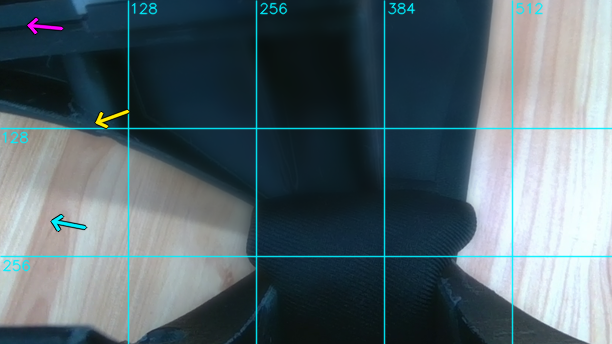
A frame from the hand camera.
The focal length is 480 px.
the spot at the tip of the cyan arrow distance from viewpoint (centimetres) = 16.9
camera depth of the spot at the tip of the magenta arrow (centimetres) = 9.7
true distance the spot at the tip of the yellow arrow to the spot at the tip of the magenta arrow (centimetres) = 2.4
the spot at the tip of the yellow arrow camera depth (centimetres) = 11.4
